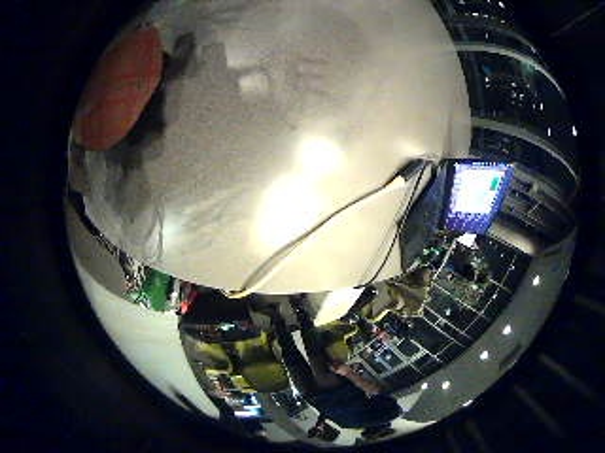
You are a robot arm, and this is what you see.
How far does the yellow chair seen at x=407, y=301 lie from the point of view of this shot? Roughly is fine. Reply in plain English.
I'd estimate 90 centimetres.
